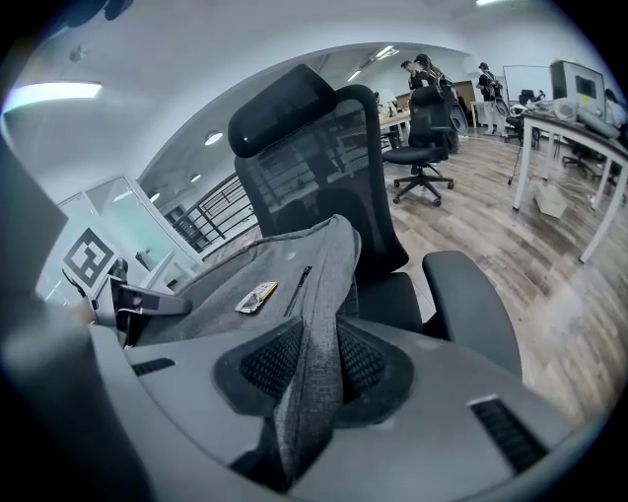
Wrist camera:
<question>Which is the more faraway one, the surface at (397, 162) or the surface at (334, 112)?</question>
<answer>the surface at (397, 162)</answer>
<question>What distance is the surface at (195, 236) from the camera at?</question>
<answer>about 111.3 inches</answer>
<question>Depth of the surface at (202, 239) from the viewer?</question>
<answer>about 110.9 inches</answer>
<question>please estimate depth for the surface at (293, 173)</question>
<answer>about 16.3 inches</answer>
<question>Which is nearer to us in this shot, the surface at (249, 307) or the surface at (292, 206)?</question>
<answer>the surface at (249, 307)</answer>
